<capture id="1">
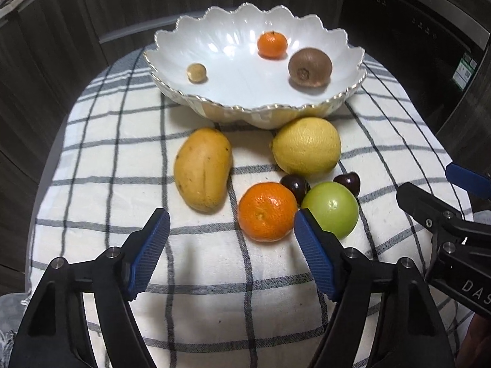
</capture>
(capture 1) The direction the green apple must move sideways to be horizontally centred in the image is left.
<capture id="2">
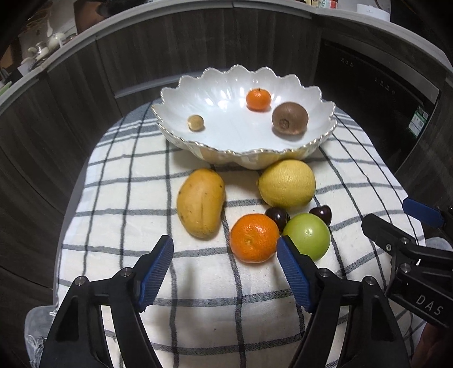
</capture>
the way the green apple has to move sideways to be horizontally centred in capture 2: left.
